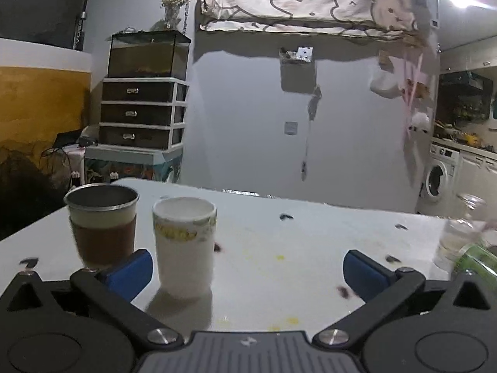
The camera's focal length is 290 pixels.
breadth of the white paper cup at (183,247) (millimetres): 55
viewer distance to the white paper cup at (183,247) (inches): 10.0
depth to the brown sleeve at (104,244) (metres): 0.251
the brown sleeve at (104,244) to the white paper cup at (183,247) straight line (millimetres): 80
